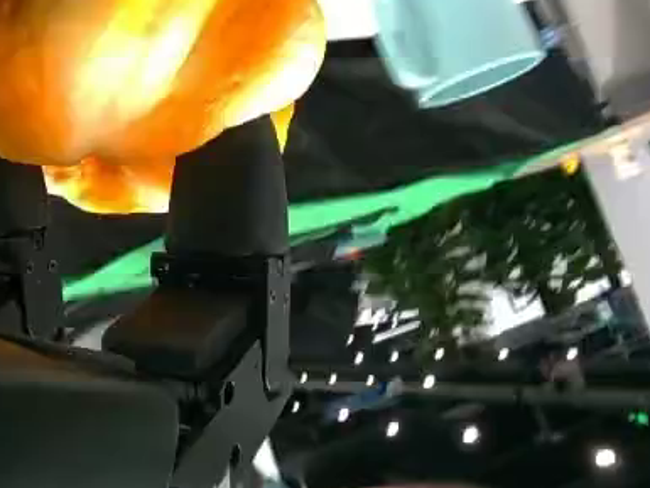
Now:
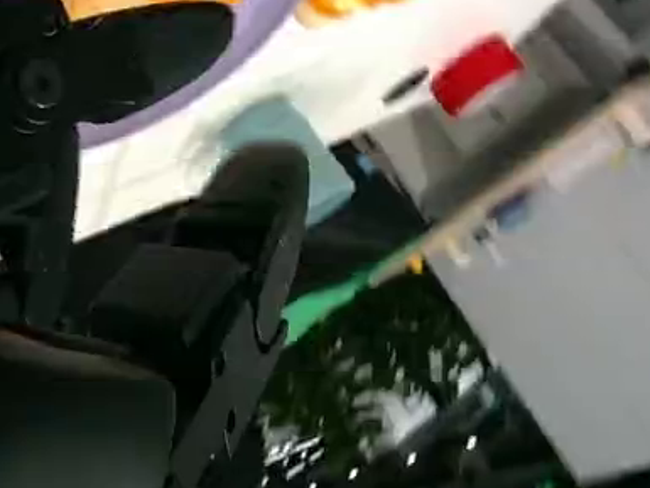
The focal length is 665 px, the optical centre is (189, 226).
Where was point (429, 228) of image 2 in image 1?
[603, 127]
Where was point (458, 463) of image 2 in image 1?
[552, 370]
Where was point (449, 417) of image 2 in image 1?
[556, 325]
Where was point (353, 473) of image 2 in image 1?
[439, 354]
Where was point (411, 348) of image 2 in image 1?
[536, 249]
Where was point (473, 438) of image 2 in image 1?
[575, 349]
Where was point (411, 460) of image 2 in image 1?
[502, 355]
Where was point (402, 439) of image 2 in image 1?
[500, 334]
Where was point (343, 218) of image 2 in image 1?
[503, 97]
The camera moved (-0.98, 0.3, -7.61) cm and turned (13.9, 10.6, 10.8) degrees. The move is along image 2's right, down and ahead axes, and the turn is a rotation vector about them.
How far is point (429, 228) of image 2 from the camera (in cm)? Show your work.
Match in image 1: (603, 127)
Lens distortion: small
Corrected for the turn = (603, 127) rotated by (-13.9, -10.6, -10.8) degrees = (435, 233)
Disparity in x = 435 - 429 = 6 px, too small to triangulate
Estimated depth ≈ 128.3 cm
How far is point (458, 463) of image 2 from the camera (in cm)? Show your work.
Match in image 1: (552, 370)
Lens distortion: small
Corrected for the turn = (552, 370) rotated by (-13.9, -10.6, -10.8) degrees = (459, 469)
Disparity in y = 469 - 463 = 6 px, too small to triangulate
Estimated depth ≈ 407.1 cm
